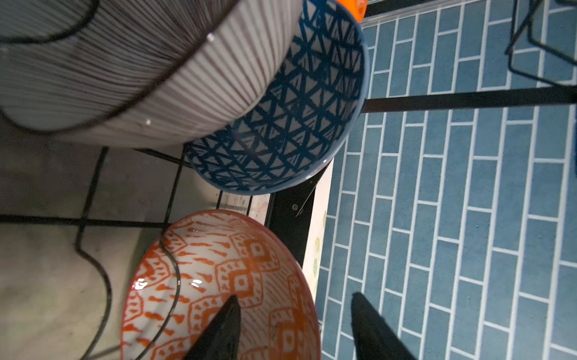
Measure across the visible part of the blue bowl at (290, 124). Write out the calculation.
Real size ≈ 10.3 cm
Edge pixels: (228, 191), (360, 26)
Apparent size = √((360 − 228)² + (191 − 26)²) = 211 px
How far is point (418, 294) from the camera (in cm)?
41.2
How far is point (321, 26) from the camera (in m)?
0.12
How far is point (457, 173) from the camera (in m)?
0.40
